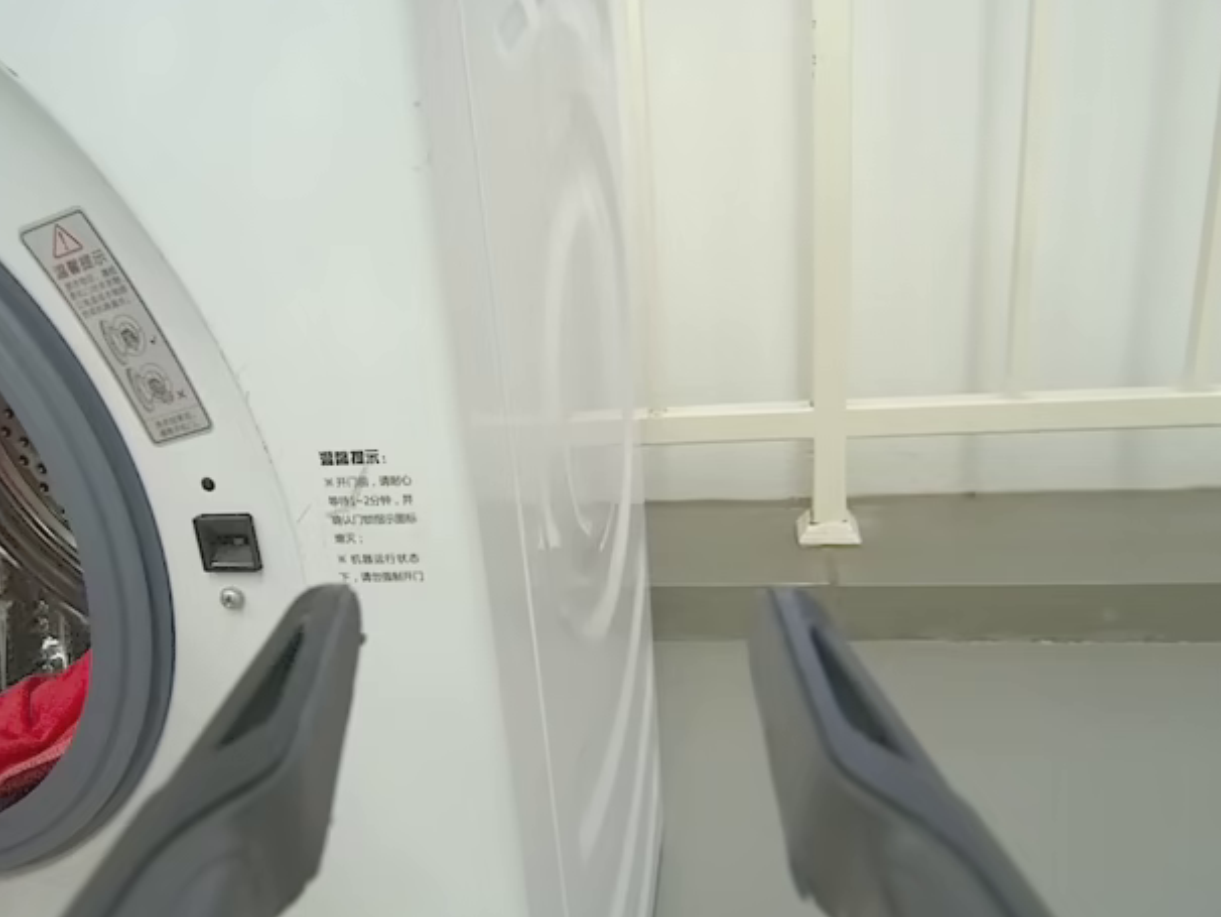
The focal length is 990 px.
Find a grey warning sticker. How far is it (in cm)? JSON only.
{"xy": [63, 240], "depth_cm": 31.6}
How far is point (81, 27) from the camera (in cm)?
27.4
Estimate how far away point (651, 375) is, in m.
1.107
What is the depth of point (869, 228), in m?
1.056
